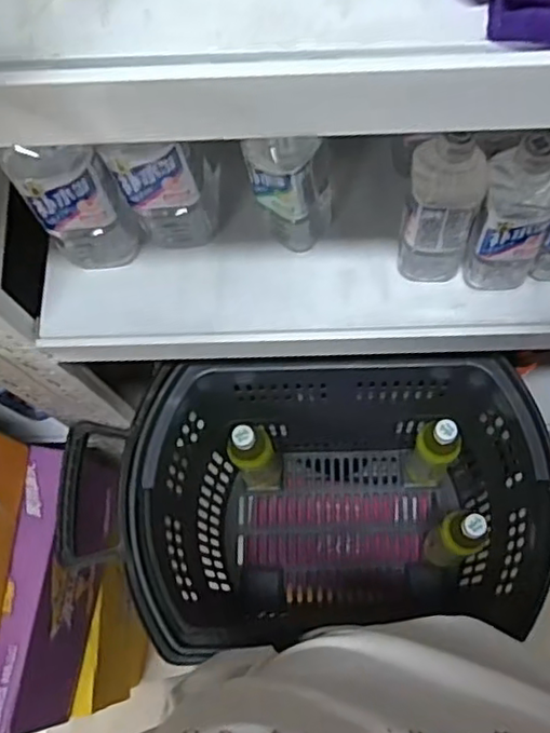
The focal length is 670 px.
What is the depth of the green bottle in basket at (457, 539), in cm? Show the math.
Endpoints: (426, 539), (488, 539)
Physical size ≈ 9.1 cm
Apparent size = 488 - 426 = 62 px
Depth = focal length · physical size / apparent size = 670 · 9.1 / 62 = 98.3 cm
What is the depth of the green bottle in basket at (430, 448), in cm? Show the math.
Endpoints: (446, 418), (423, 486)
Physical size ≈ 10.9 cm
Apparent size = √((446 - 423)² + (486 - 418)²) = 72 px
Depth = focal length · physical size / apparent size = 670 · 10.9 / 72 = 101.4 cm
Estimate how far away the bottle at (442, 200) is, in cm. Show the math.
Endpoints: (454, 134), (433, 283)
Physical size ≈ 14.2 cm
Apparent size = √((454 - 433)² + (283 - 134)²) = 150 px
Depth = focal length · physical size / apparent size = 670 · 14.2 / 150 = 63.4 cm
